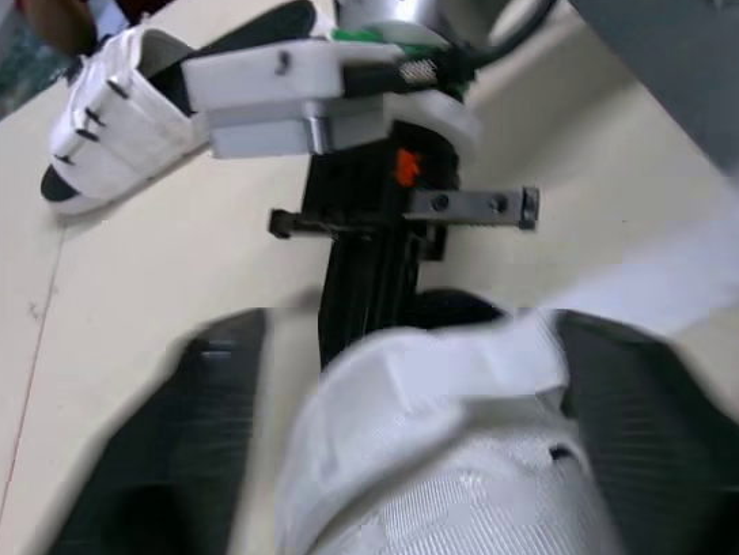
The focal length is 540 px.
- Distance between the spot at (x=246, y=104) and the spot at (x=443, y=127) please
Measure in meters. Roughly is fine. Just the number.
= 0.07
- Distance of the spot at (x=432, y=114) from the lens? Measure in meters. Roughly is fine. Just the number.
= 0.18
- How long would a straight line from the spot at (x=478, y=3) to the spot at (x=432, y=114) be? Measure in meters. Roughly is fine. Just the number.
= 0.06
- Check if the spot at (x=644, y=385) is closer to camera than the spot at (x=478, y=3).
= yes
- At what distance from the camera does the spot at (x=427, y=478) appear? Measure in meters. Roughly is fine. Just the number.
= 0.11
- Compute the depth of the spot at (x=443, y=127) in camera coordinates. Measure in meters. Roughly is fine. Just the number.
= 0.18
